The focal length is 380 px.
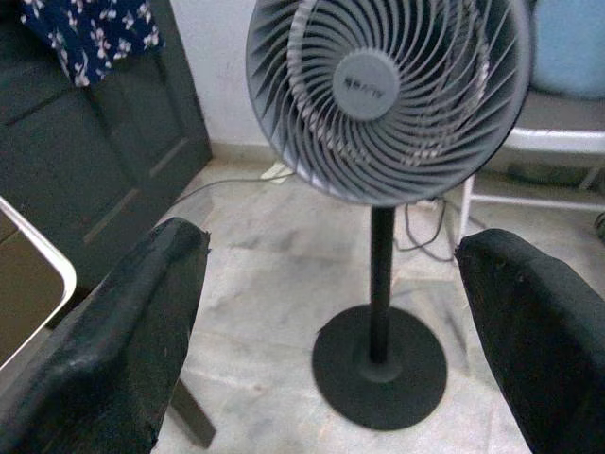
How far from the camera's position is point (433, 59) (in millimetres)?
322

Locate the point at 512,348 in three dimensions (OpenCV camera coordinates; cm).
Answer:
(4.3, 2.5, 7.7)

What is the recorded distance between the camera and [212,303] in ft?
3.334

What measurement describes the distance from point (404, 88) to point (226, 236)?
3.032ft

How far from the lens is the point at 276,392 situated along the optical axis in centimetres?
82.9

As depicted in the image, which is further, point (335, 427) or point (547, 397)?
point (335, 427)

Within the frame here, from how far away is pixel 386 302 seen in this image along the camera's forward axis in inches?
27.41

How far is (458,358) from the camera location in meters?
0.828

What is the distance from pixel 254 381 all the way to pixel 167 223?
2.742 ft

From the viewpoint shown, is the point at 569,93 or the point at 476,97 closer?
the point at 476,97

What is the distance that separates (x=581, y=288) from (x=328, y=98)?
0.341 meters

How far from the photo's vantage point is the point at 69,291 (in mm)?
398

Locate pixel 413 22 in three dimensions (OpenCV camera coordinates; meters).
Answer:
(0.093, -0.169, 0.315)

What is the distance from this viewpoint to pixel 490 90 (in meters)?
0.314

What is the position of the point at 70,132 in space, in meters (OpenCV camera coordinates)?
(-0.563, -0.229, 0.933)

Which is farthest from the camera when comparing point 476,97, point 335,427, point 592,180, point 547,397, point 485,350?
point 592,180

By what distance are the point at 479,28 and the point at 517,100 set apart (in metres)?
0.065

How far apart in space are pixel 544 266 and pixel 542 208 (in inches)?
48.61

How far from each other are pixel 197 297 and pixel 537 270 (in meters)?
0.075

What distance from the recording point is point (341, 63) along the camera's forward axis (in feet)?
1.139

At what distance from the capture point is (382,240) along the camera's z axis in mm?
602

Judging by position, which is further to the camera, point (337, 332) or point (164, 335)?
point (337, 332)

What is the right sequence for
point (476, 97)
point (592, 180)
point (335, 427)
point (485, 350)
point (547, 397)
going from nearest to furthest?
1. point (547, 397)
2. point (485, 350)
3. point (476, 97)
4. point (335, 427)
5. point (592, 180)
